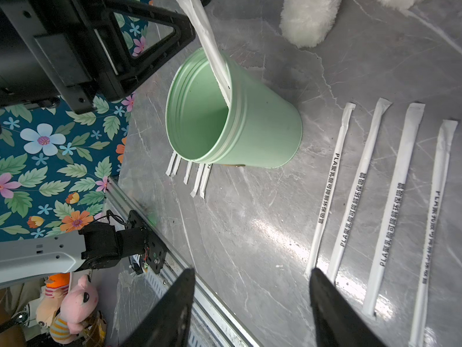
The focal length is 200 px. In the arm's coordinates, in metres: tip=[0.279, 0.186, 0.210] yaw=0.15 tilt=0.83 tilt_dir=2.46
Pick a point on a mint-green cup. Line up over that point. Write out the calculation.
Mint-green cup: at (251, 133)
Spot straight below the gripper: (337, 226)
Error right in the image ≈ -0.051 m
Error up in the image ≈ 0.094 m
Image right, in the arm's axes = (cos(yaw), sin(yaw)) = (cos(0.15), sin(0.15)) = (0.989, 0.149)
Image up, in the arm's axes = (-sin(yaw), cos(yaw)) = (-0.149, 0.989)
Move = error right × image right + error up × image up = -0.051 × (0.989, 0.149) + 0.094 × (-0.149, 0.989) = (-0.064, 0.085) m
New position = tip + move = (0.279, 0.186) + (-0.064, 0.085) = (0.215, 0.271) m
Length of the move = √((-0.064)² + 0.085²) = 0.106 m
Lined up already (within 0.02 m)? 0.106 ≥ 0.02, so no
